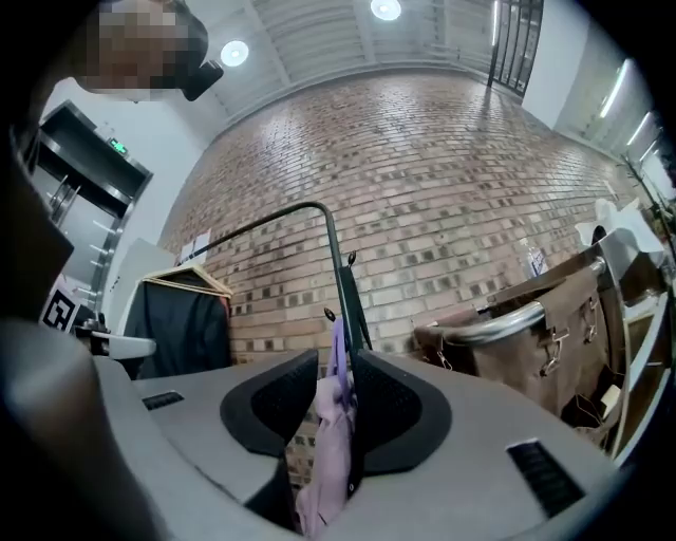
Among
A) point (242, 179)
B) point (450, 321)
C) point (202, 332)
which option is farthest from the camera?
point (242, 179)

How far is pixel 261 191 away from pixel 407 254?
1060 mm

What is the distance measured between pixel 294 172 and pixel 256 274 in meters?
0.751

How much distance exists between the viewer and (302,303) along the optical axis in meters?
0.672

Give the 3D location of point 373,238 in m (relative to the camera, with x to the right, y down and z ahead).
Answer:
(0.152, -0.141, 0.697)

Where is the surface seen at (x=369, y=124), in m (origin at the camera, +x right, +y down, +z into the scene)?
(0.251, -1.229, 1.055)

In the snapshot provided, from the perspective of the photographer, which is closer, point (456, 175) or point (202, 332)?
point (202, 332)

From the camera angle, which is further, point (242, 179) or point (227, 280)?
point (242, 179)

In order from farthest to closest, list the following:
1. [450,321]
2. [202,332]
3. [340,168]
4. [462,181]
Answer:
[340,168] → [462,181] → [202,332] → [450,321]

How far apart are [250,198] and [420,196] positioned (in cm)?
112.4

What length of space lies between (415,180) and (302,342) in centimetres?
98.7

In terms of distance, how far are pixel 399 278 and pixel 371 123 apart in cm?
135.7

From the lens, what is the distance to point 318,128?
47.17 inches

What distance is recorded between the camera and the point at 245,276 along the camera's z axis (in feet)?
2.631

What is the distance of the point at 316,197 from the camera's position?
86.3 centimetres

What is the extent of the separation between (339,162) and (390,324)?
1004 millimetres

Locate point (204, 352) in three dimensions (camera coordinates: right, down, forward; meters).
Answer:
(-0.602, 0.369, 0.536)

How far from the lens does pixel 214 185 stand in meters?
1.330

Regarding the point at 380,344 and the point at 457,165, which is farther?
the point at 457,165

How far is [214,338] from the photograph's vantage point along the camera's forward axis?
0.587m

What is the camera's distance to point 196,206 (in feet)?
4.266

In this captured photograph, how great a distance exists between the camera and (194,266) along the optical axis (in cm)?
65.3

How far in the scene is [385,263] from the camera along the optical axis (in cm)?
64.7
